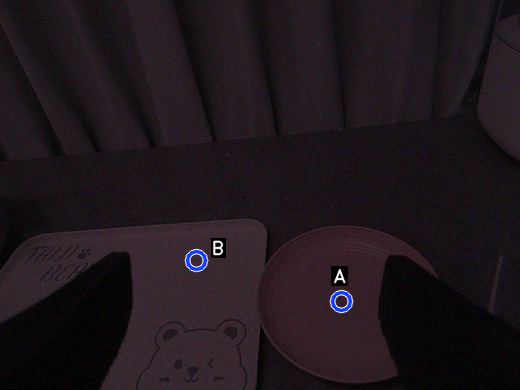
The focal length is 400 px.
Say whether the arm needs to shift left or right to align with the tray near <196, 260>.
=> left
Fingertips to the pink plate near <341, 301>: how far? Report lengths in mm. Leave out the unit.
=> 360
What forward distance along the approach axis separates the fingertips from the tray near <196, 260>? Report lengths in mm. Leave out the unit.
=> 366
